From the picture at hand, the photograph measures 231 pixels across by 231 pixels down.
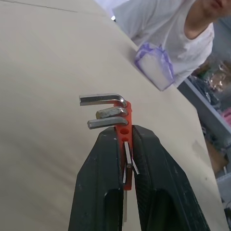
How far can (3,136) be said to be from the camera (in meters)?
0.11

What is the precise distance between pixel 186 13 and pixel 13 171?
85.1 centimetres

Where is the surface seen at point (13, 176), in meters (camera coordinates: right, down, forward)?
(-0.058, 0.035, 0.104)

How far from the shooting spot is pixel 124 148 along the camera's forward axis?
8.6cm

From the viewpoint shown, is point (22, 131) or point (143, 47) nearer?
point (22, 131)

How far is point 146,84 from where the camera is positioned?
1.316 ft

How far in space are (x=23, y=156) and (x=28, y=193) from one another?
0.077ft

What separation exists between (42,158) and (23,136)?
0.02m

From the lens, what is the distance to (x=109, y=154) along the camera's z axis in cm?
7.1

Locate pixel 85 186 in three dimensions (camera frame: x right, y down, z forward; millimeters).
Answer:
(-10, 23, 61)

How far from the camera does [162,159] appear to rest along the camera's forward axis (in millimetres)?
70

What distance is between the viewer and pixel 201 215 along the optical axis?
0.06 metres

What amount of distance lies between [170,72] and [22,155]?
14.04 inches

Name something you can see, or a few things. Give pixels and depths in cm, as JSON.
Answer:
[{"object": "person", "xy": [164, 29], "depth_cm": 79.4}, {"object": "holder", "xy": [127, 136], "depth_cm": 9.0}]

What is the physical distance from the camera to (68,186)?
0.411ft

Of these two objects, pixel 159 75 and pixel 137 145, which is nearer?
pixel 137 145

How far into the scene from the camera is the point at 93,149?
2.95 inches

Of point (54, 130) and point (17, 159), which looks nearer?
point (17, 159)
